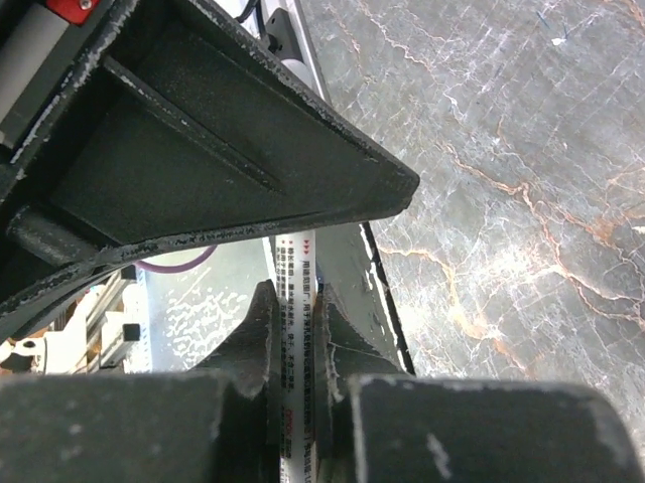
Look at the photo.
Question: Along the viewing direction, how far away is the spot at pixel (245,255)? I need it in cm. Round it. Return JSON.
Answer: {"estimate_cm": 46}

Question: What depth does the camera see the spot at pixel (630,66) at? I need it in cm. Round it. Return JSON.
Answer: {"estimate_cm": 21}

Question: Depth reading at the spot at pixel (47,88)? I need it in cm. Round it. Return JSON.
Answer: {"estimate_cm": 8}

Question: Camera-to-spot at pixel (262,105) range? I need it in cm. Round it. Return JSON.
Answer: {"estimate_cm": 11}

Question: Does the camera see the spot at pixel (232,85) from a shorter distance than the spot at pixel (572,164)? Return JSON.
Answer: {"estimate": true}

Question: What's the depth to the spot at pixel (457,317)? I need it in cm. Round it. Return JSON.
Answer: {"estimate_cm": 27}

